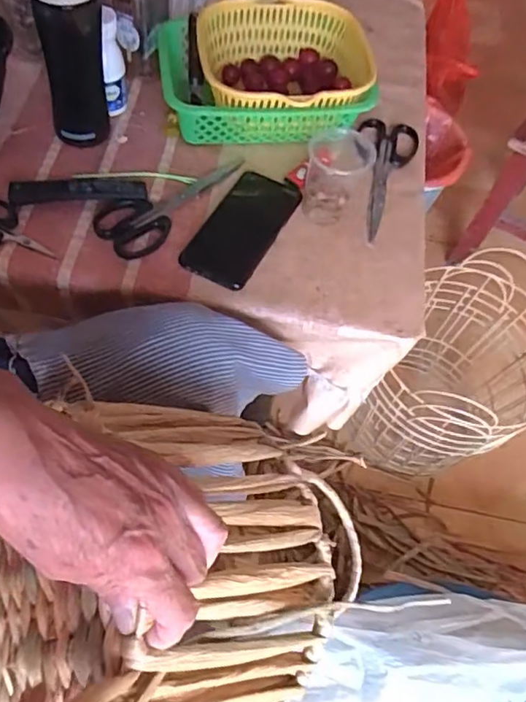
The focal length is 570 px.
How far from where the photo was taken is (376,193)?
2.251 ft

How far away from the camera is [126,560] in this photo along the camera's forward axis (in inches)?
10.14

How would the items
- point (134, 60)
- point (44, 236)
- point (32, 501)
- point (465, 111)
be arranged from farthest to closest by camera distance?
point (465, 111) > point (134, 60) > point (44, 236) > point (32, 501)

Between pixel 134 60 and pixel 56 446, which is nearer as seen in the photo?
pixel 56 446

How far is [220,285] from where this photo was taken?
1.930 feet

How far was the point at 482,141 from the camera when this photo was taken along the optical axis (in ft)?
5.203

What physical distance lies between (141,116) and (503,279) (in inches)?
22.21

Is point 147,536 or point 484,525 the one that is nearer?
point 147,536

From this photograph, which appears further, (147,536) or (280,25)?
(280,25)

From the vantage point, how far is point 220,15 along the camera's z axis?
28.54 inches

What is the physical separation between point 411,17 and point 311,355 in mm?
562

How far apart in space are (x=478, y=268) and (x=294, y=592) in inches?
25.69

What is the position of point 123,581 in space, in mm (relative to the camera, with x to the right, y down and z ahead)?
(-68, 112, 261)

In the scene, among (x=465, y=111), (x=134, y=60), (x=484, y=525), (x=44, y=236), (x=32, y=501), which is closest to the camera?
(x=32, y=501)

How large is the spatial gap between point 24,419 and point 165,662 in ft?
0.509

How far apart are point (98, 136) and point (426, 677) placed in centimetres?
69.9

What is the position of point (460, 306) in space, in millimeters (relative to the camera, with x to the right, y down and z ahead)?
(309, -67, 961)

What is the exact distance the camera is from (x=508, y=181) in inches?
41.04

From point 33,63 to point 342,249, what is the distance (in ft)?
1.566

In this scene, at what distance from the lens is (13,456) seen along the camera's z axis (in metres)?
0.248

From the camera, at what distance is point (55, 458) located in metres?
0.260

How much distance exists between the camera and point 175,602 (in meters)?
0.275

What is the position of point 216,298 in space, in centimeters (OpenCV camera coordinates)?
(-5.0, -5.2, 58.2)
